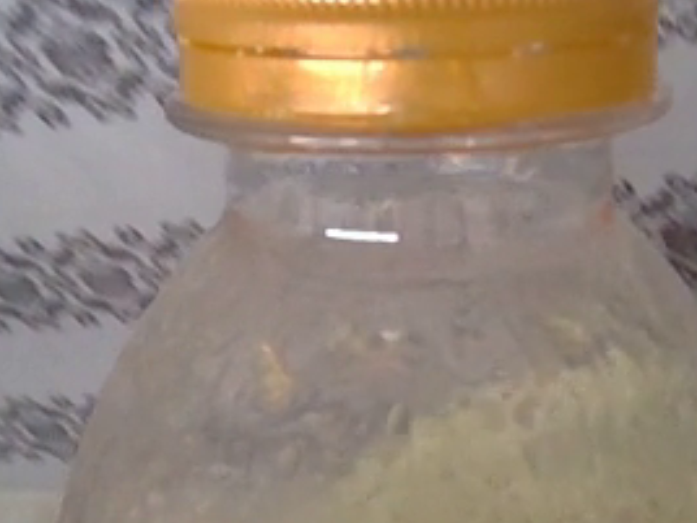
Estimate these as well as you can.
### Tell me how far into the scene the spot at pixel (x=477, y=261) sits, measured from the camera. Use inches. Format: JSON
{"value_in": 3}

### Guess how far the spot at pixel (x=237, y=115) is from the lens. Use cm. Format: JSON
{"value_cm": 8}

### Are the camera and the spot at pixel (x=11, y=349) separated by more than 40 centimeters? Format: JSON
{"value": true}

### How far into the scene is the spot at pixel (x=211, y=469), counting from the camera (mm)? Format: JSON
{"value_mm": 77}

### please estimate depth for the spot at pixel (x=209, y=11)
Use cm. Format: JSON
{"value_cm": 8}

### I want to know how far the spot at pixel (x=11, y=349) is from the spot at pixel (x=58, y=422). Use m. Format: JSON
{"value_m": 0.08}

